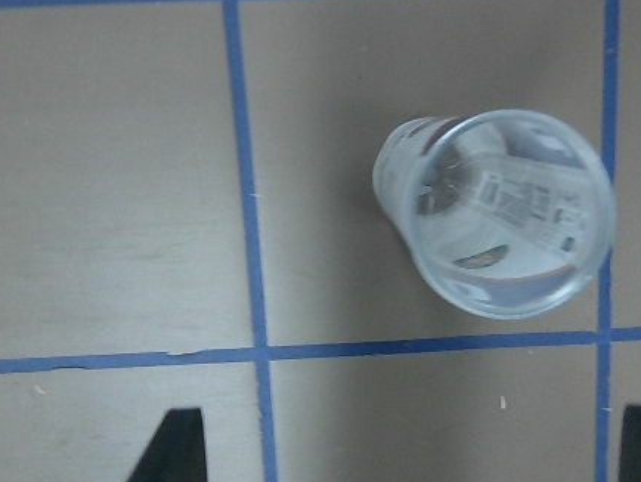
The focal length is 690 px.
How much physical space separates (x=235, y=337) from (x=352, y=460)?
0.403ft

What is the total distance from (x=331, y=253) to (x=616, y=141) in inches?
8.02

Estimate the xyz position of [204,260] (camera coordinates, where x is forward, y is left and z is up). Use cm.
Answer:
(46.8, 7.7, -1.3)

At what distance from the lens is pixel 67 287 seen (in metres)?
0.47

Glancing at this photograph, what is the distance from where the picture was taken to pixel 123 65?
0.45m

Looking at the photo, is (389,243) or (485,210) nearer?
(485,210)

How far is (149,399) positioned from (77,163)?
168mm

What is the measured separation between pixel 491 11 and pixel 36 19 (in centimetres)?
28.4

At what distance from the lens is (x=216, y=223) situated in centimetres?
46.4

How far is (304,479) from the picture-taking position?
49.7cm

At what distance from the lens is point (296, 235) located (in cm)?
46.4

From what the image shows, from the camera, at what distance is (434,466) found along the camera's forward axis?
19.43 inches

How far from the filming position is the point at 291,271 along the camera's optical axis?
46.9cm

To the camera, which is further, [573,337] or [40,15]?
[573,337]

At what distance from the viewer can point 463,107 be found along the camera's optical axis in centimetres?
44.6

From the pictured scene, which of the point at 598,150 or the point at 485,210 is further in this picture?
the point at 598,150

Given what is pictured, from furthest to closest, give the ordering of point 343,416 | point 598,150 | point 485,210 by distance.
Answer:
point 343,416 → point 598,150 → point 485,210

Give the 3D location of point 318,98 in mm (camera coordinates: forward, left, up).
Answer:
(447, 1, 92)

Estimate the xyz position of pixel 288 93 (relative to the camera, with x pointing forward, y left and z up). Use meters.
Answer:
(0.447, 0.020, 0.094)

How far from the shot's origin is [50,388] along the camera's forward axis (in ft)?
1.60

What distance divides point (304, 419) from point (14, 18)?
0.32 meters

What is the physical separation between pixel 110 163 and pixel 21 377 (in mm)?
162

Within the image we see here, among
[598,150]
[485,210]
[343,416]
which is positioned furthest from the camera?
[343,416]
